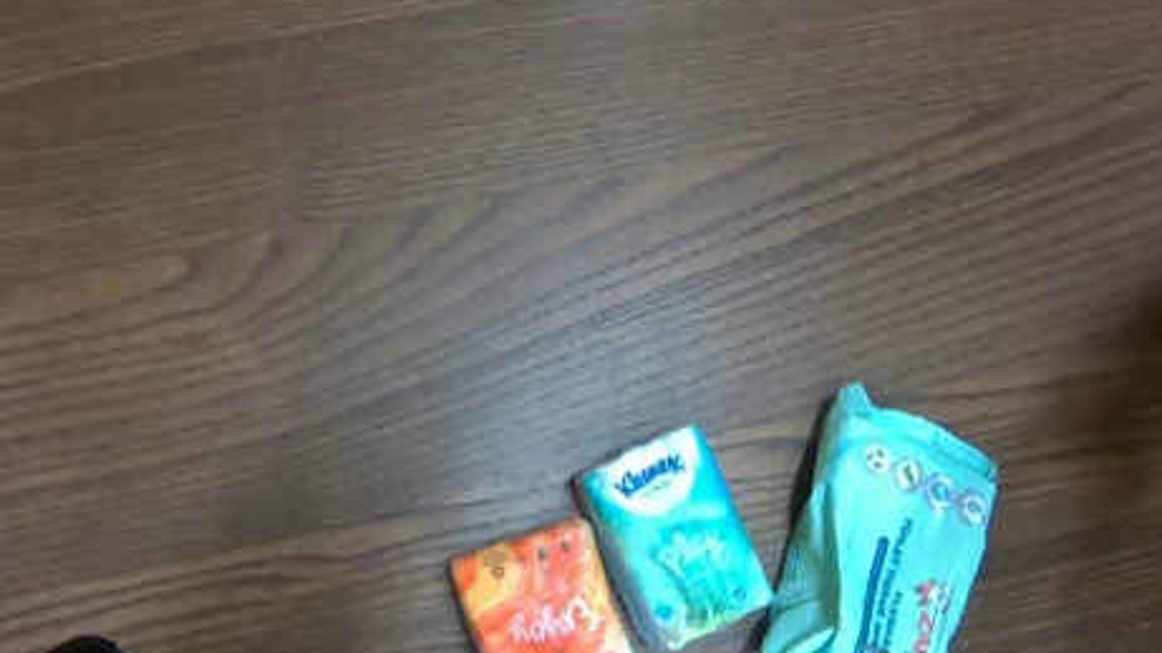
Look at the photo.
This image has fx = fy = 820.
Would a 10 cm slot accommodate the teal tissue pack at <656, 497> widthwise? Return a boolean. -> True
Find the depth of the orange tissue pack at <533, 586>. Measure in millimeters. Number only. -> 293
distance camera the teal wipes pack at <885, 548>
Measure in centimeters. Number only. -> 31.4
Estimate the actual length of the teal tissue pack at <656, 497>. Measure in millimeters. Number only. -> 72
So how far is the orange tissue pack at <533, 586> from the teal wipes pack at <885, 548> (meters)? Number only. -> 0.138
